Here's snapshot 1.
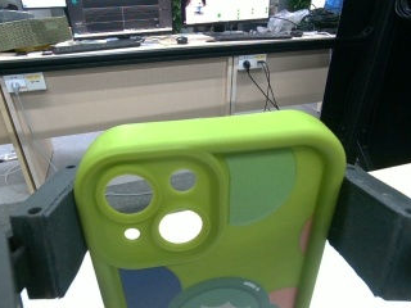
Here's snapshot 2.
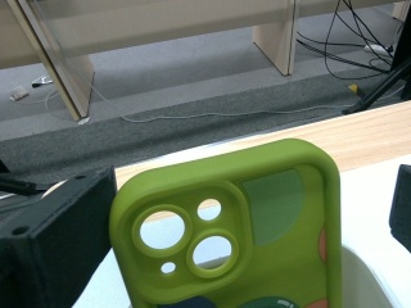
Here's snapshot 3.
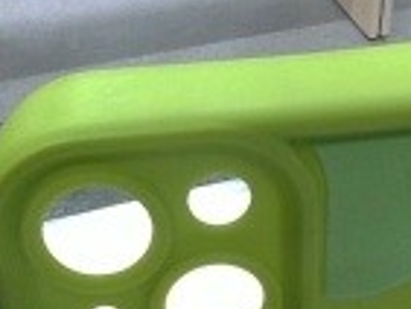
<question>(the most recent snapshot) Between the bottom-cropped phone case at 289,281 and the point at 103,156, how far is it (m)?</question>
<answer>0.03 m</answer>
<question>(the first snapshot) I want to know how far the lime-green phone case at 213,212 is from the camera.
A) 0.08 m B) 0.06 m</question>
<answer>A) 0.08 m</answer>
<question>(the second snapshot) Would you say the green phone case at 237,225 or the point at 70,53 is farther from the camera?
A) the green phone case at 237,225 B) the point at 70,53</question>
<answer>B) the point at 70,53</answer>
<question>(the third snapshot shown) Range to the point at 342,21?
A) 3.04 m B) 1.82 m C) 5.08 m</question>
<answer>B) 1.82 m</answer>
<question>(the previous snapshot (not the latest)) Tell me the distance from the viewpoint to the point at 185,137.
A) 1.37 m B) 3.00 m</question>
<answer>A) 1.37 m</answer>
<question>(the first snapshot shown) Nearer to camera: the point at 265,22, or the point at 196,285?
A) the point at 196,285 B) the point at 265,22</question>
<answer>A) the point at 196,285</answer>
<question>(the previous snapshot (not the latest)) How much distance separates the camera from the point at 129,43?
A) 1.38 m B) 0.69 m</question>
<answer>A) 1.38 m</answer>
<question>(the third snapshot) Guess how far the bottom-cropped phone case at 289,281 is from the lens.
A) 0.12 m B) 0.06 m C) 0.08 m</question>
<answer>C) 0.08 m</answer>
